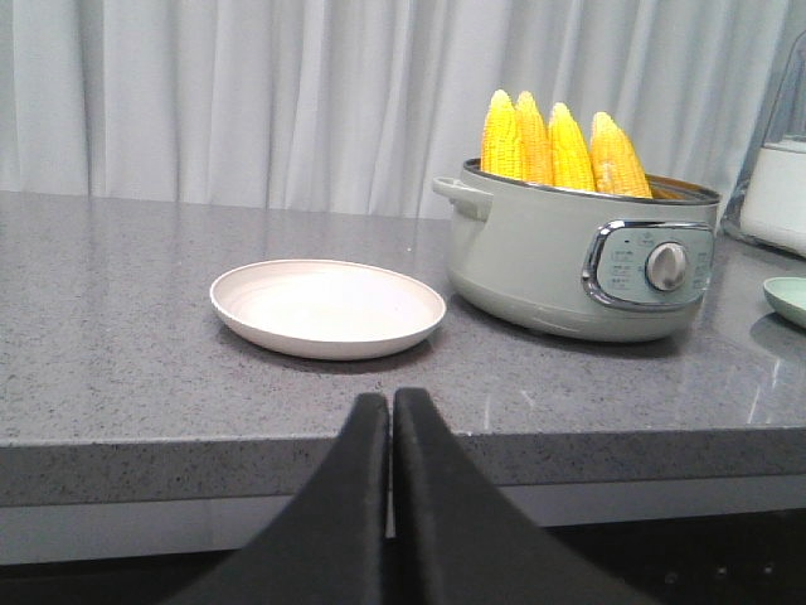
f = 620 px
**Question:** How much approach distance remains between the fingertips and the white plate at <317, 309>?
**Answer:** 39.8 cm

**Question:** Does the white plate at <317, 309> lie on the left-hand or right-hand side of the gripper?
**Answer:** left

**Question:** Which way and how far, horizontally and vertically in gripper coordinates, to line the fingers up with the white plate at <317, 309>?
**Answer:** 5.6 cm to the left; 15.6 cm down

